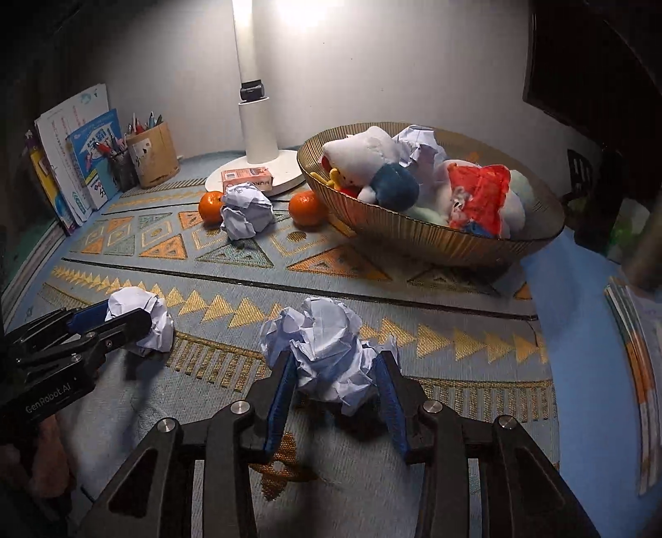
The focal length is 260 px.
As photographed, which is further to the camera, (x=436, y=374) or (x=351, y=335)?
(x=436, y=374)

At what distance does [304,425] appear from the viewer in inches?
5.17

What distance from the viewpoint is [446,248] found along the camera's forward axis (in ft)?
0.46

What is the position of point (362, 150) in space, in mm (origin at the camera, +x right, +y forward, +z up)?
(21, 164, 105)

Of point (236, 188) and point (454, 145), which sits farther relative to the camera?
point (454, 145)

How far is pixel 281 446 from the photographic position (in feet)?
0.40

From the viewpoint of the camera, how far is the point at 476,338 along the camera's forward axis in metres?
0.16

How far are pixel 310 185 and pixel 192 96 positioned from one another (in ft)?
1.30

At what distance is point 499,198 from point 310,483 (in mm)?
231

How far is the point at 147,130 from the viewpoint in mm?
297

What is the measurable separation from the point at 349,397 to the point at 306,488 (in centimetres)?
6.2

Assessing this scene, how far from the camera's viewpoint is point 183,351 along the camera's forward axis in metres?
0.16

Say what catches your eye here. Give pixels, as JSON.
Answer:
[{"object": "ribbed gold wire bowl", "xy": [413, 236]}]

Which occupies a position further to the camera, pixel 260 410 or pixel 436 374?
pixel 436 374

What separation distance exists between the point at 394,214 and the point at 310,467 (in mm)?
146

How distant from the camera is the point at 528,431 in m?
0.11

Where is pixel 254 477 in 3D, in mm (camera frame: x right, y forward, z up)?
(-44, 110, -103)

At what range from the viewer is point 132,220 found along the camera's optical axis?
0.30 m
